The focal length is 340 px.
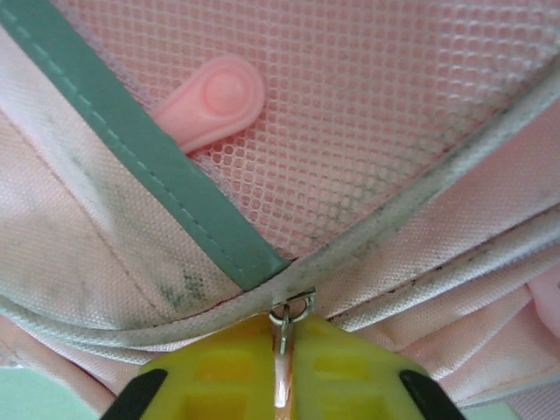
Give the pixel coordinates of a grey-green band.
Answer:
[150, 167]

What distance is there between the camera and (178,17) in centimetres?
6.5

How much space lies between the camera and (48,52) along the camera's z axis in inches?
2.67

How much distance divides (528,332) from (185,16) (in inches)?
4.91

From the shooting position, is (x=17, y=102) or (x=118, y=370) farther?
(x=118, y=370)

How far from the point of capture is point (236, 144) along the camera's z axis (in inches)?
2.73

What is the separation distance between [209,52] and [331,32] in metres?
0.023

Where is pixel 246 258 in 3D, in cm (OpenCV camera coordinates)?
(-0.7, 1.1, 7.3)

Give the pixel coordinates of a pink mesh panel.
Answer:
[394, 105]

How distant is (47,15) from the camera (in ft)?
0.222

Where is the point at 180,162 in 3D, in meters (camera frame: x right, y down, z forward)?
(-0.020, -0.009, 0.070)

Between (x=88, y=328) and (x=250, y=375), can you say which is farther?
(x=88, y=328)

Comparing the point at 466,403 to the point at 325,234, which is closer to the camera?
the point at 325,234

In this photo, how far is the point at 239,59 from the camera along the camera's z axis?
0.215ft

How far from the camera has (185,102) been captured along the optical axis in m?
0.067

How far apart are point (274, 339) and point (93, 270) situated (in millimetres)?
48

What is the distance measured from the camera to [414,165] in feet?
0.213

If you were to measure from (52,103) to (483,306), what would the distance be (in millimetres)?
117

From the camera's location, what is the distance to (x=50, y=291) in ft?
0.279
